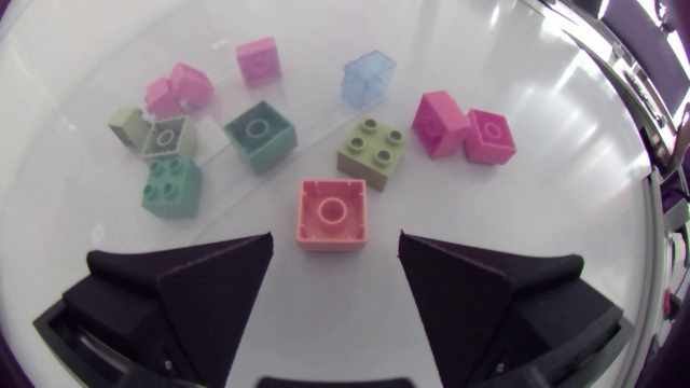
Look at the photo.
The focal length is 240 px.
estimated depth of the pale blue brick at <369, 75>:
6in
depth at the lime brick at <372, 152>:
5in
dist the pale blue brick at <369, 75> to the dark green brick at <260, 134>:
3in
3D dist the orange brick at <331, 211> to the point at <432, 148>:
3in
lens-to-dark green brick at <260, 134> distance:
5in
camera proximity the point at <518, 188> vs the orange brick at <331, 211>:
the orange brick at <331, 211>
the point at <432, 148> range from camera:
6in
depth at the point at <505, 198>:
5in
